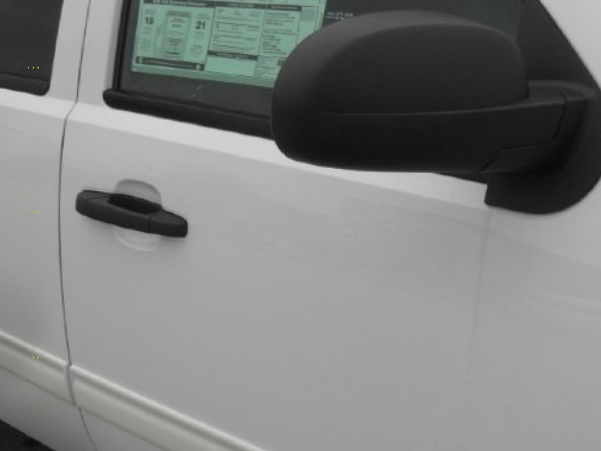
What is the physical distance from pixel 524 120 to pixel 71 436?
4.61 feet

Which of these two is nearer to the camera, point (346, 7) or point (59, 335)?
point (346, 7)

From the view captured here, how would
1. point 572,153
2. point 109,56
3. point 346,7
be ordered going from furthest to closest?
point 109,56 > point 346,7 > point 572,153

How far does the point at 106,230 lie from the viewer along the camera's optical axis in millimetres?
1888

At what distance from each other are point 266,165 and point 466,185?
37 cm

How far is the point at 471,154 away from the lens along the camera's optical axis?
3.93 ft

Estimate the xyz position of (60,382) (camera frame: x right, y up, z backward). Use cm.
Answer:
(-50, -33, -211)

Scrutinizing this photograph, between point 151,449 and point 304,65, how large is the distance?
1.06 m

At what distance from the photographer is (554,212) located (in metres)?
1.30

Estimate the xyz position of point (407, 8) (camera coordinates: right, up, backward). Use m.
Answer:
(0.17, 0.34, -1.56)

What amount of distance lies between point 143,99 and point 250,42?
0.27m

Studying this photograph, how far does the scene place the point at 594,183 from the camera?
1272 mm

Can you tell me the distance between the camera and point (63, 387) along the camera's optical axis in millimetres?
2105

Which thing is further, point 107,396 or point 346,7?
point 107,396

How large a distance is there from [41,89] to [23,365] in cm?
60

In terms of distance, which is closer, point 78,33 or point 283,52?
point 283,52

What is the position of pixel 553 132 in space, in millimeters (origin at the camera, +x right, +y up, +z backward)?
(318, 117, -1252)

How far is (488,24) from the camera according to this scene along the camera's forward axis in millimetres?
1459

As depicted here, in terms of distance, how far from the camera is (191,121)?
1.80 m

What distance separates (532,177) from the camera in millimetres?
1321

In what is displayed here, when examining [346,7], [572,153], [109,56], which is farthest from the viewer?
[109,56]

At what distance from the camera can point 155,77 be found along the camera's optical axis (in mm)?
1896

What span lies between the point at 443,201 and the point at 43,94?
3.31 ft
